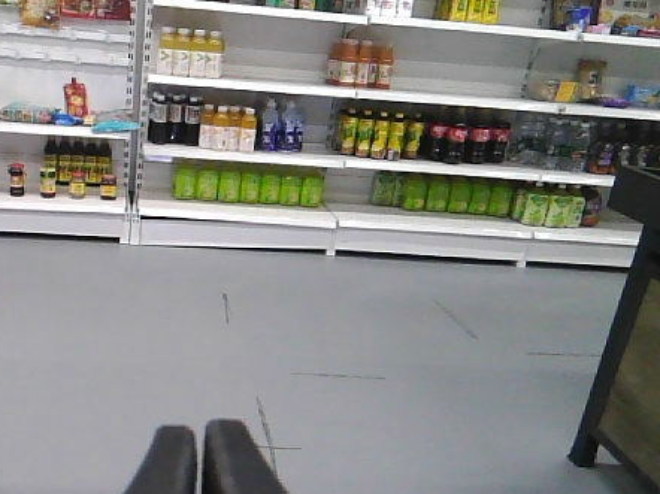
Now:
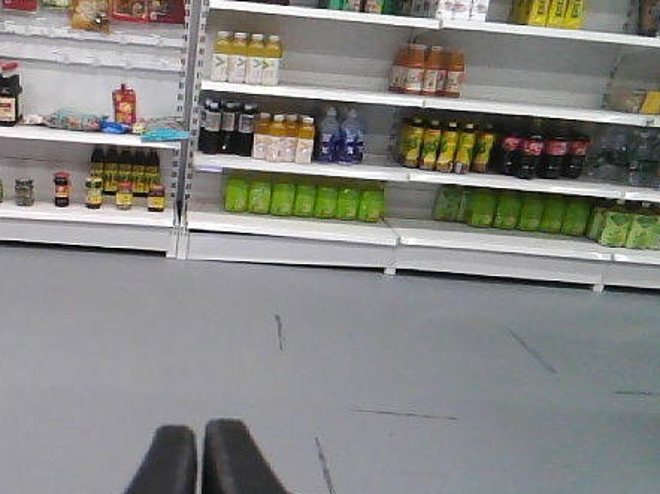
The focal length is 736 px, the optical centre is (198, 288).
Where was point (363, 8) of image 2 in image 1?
[297, 5]
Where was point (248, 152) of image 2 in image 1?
[195, 142]
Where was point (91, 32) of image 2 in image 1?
[41, 28]
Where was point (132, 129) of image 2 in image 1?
[83, 121]
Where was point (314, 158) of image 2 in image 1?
[257, 147]
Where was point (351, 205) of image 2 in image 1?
[293, 191]
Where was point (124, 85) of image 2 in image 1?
[75, 79]
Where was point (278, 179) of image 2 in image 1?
[224, 168]
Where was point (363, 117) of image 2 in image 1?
[302, 108]
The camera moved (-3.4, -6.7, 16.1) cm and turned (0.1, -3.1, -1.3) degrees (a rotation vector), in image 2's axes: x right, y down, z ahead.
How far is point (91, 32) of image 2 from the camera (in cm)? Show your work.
Match in image 1: (41, 28)
Lens distortion: small
Corrected for the turn = (41, 28) rotated by (-0.1, 3.1, 1.3) degrees = (88, 29)
Disparity in x = 88 − 91 = -3 px, too small to triangulate
Depth by eye ≈ 304.4 cm
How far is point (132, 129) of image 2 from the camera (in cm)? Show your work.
Match in image 1: (83, 121)
Lens distortion: small
Corrected for the turn = (83, 121) rotated by (-0.1, 3.1, 1.3) degrees = (127, 121)
Disparity in y = 121 − 129 = -8 px, too small to triangulate
Depth by eye ≈ 300.6 cm
